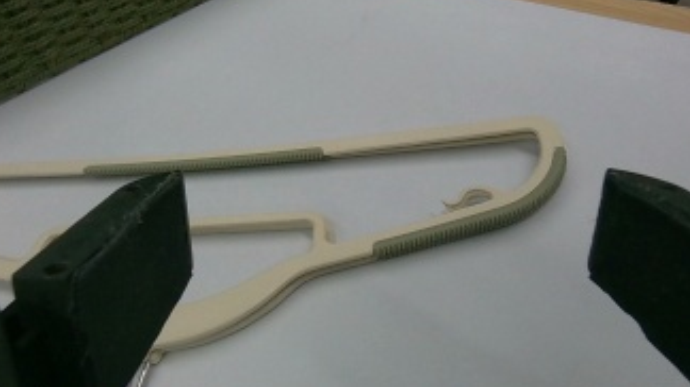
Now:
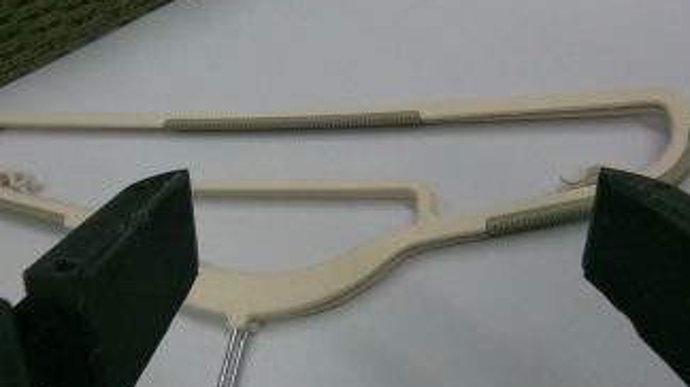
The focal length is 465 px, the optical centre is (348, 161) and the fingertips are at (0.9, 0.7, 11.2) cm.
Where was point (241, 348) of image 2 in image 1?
[142, 379]
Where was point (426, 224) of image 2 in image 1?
[320, 251]
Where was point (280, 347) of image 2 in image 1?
[179, 376]
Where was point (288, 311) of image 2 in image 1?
[189, 340]
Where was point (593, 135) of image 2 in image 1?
[476, 161]
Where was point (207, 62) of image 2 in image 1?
[131, 110]
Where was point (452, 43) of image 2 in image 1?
[359, 83]
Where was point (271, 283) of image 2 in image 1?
[174, 316]
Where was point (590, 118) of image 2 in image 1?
[475, 145]
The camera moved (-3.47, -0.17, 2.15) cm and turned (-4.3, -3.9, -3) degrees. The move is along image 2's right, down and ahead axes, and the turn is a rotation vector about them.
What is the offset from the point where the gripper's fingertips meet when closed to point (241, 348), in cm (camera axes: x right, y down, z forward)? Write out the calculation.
Match in image 1: (142, 379)
Lens distortion: small
With the camera's turn undone = (142, 379) rotated by (4.3, 3.9, 3) degrees = (175, 323)
Shift in x = 175 − 241 = -66 px
Pixels from centre = 175 − 348 = -173 px
Depth = (focal length × move right − pixels from centre × move ahead) ÷ shift = (465 × (-3.47) − (-173) × 2.15) ÷ (-66) = (-1613.55 − (-371.95)) ÷ (-66) = -1241.6 ÷ (-66) = 18.8 cm
Right of the camera = (x − centre x) × depth ÷ focal length = (241 − 348) × 18.8 ÷ 465 = -4.3 cm
Down from the camera = (y − centre y) × depth ÷ focal length = (348 − 161) × 18.8 ÷ 465 = 7.6 cm
Offset = (right, down, depth) − fingertips = (-4.3, 7.6, 18.8) − (0.9, 0.7, 11.2) = (-5.2, 6.9, 7.6) cm
Between the fingers? no
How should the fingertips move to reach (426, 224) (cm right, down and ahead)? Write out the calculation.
Match in image 1: (320, 251)
Lens distortion: small
With the camera's turn undone = (320, 251) rotated by (4.3, 3.9, 3) degrees = (348, 214)
Shift in x = 348 − 426 = -78 px
Pixels from centre = 348 − 348 = 0 px
Depth = (focal length × move right − pixels from centre × move ahead) ÷ shift = (465 × (-3.47) − 0 × 2.15) ÷ (-78) = (-1613.55 − 0) ÷ (-78) = -1613.55 ÷ (-78) = 20.7 cm
Right of the camera = (x − centre x) × depth ÷ focal length = (426 − 348) × 20.7 ÷ 465 = 3.5 cm
Down from the camera = (y − centre y) × depth ÷ focal length = (224 − 161) × 20.7 ÷ 465 = 2.8 cm
Offset = (right, down, depth) − fingertips = (3.5, 2.8, 20.7) − (0.9, 0.7, 11.2) = (2.6, 2.1, 9.5) cm
Between the fingers? no
